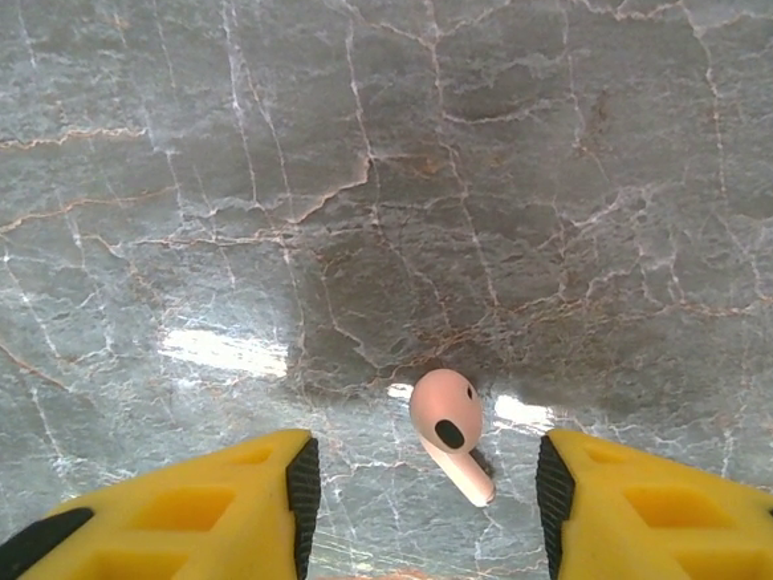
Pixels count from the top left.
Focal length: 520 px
The pale pink earbud seen at column 446, row 413 closer than 2 cm to the fingertips? yes
